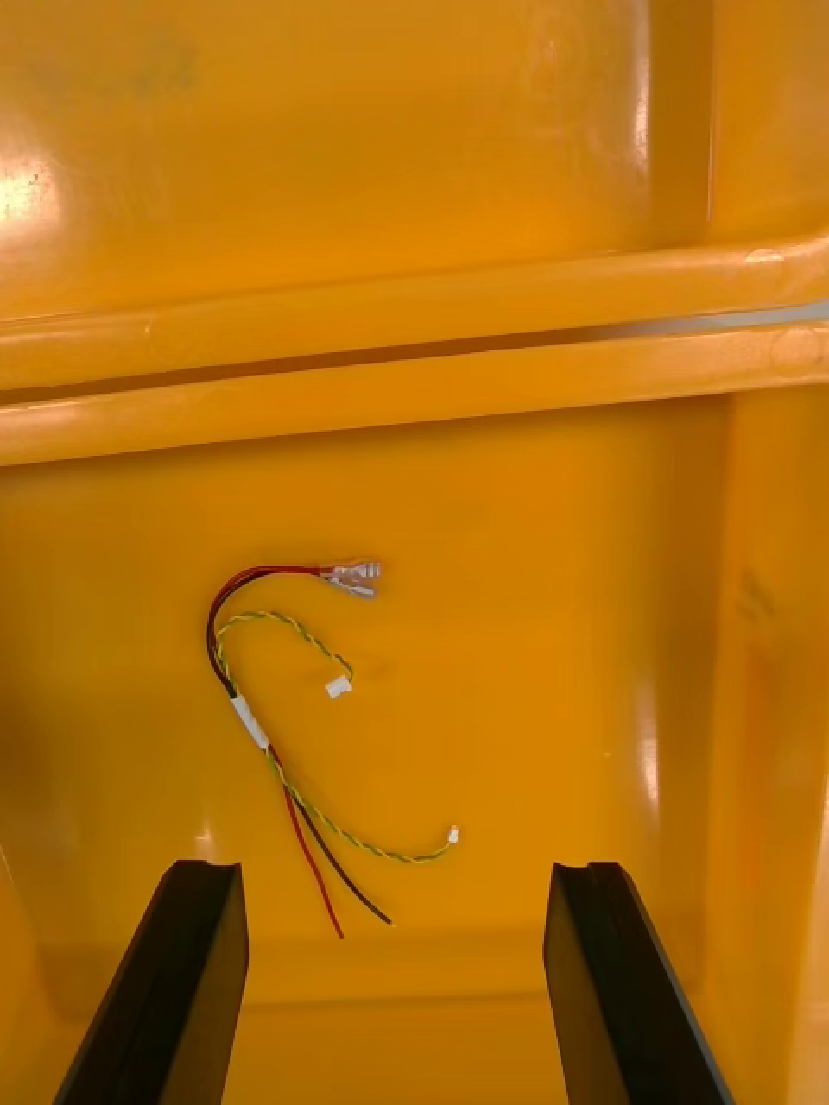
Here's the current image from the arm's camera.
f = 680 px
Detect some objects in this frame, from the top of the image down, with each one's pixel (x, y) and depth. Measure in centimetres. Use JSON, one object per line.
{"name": "yellow plastic bin", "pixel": [515, 308], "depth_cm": 15.9}
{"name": "wire cable harness", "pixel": [354, 579], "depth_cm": 24.7}

